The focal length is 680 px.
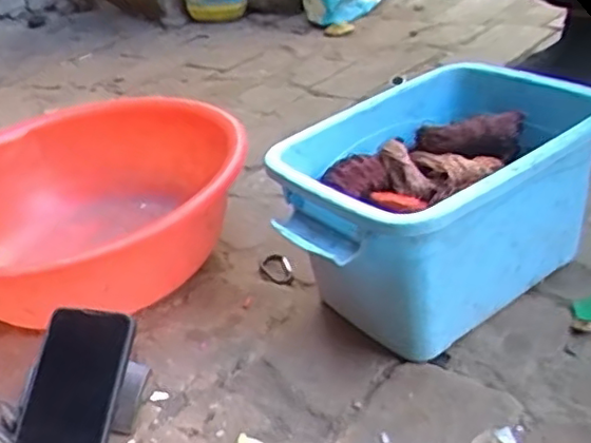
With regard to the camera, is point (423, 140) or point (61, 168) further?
point (61, 168)

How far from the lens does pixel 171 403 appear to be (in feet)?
1.911

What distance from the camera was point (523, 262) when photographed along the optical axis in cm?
59.1

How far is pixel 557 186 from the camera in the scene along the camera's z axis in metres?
0.581

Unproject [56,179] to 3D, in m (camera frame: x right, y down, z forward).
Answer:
(-0.295, -0.051, 0.837)

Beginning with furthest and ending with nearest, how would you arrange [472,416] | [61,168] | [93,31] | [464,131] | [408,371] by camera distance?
1. [93,31]
2. [61,168]
3. [464,131]
4. [408,371]
5. [472,416]

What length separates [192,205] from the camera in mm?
610

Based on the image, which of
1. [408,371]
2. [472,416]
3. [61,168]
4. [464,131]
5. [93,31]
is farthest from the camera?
[93,31]

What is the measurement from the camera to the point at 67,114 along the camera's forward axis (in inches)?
33.02

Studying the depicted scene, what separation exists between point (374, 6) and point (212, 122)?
75.2 centimetres

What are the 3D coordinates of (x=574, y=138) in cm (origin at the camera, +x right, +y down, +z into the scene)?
(21.8, -6.5, 53.8)

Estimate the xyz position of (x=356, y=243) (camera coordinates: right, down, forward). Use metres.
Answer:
(0.045, 0.016, 0.510)

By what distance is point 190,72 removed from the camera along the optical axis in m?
1.258

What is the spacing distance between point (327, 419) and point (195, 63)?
3.011ft

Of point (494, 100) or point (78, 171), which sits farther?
point (78, 171)

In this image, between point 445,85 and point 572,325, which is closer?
point 572,325

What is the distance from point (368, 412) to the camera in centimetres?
52.7

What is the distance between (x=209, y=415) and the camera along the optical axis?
56.6cm

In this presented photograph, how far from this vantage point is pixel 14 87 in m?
1.392

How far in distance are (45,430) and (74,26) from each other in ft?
4.347

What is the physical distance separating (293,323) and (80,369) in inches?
7.99

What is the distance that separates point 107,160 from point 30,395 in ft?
1.279

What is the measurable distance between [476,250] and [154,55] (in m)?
1.032
